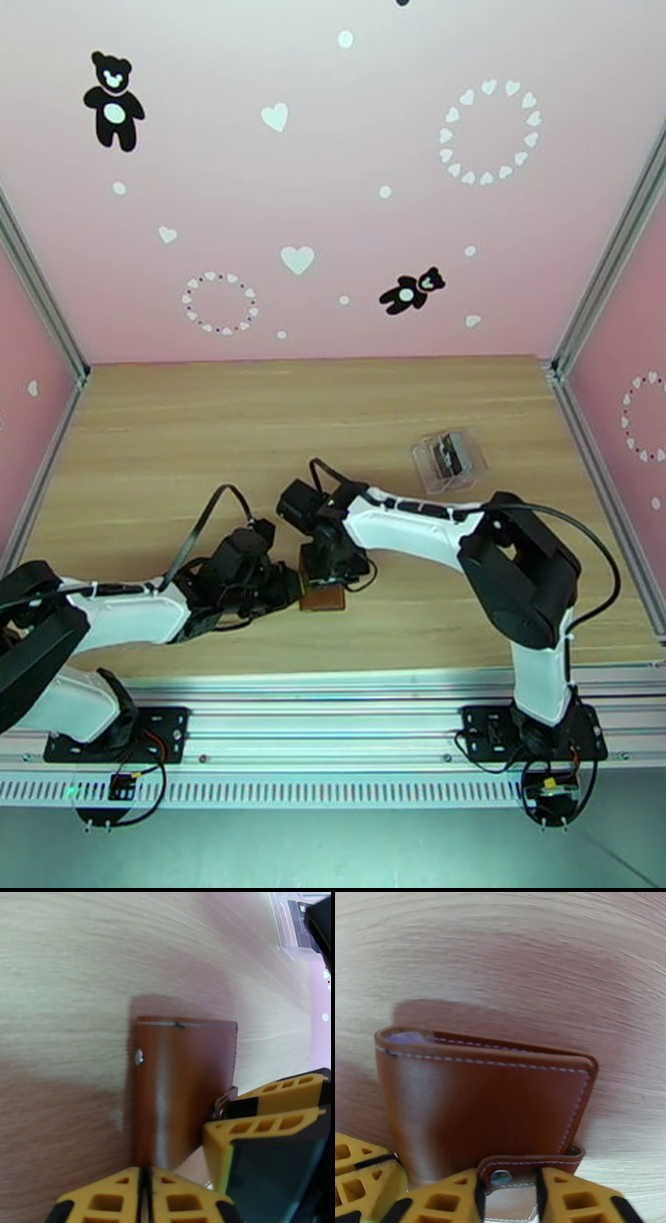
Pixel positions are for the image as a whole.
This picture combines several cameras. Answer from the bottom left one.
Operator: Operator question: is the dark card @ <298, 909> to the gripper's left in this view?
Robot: No
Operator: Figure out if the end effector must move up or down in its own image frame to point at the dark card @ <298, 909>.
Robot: Up
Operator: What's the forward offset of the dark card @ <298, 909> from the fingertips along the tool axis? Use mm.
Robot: 231 mm
